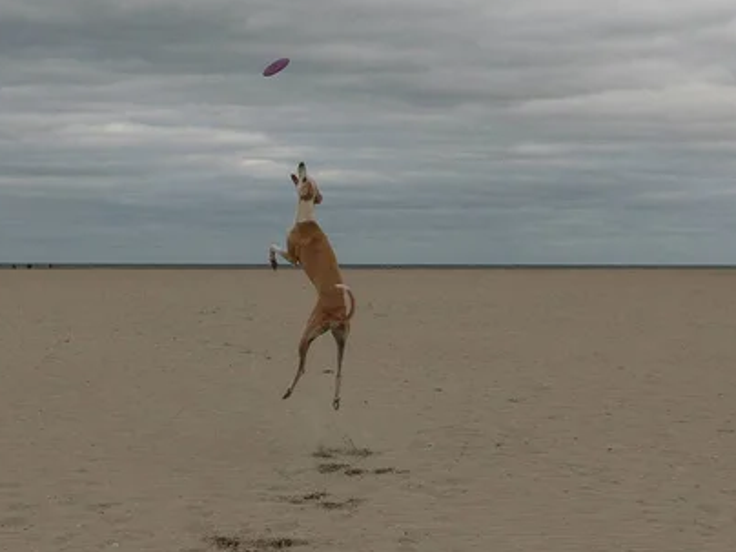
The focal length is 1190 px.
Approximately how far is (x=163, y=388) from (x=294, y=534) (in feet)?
37.3

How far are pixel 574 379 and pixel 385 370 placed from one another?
431cm

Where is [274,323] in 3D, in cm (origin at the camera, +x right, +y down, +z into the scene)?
(-312, 157, 3963)

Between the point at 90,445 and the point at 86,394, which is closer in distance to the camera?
the point at 90,445

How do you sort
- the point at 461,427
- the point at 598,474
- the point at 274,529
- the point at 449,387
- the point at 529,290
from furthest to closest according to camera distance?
the point at 529,290 → the point at 449,387 → the point at 461,427 → the point at 598,474 → the point at 274,529

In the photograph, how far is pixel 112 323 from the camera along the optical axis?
128 ft

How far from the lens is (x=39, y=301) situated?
173 feet

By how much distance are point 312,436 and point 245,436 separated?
103 centimetres

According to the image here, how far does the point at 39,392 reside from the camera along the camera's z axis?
22.2m

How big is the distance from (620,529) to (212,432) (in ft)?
25.9

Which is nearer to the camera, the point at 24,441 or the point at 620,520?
the point at 620,520

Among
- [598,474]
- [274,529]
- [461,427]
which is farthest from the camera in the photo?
[461,427]

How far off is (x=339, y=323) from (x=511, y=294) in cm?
5056

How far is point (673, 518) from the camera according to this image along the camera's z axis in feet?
42.1

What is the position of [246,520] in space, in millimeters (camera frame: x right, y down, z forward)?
(-1305, 2630, 12881)

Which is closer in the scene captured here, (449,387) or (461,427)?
(461,427)

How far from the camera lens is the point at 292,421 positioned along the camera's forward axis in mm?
19660

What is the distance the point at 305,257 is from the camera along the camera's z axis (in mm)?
15674

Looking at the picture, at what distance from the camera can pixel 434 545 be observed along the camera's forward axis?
11747 mm

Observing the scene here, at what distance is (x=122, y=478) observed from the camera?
15.0 m

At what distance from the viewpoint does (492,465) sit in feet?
52.0

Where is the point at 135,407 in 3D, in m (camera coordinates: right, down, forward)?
(-4.04, 2.28, 20.76)

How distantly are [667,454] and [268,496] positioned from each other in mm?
5866
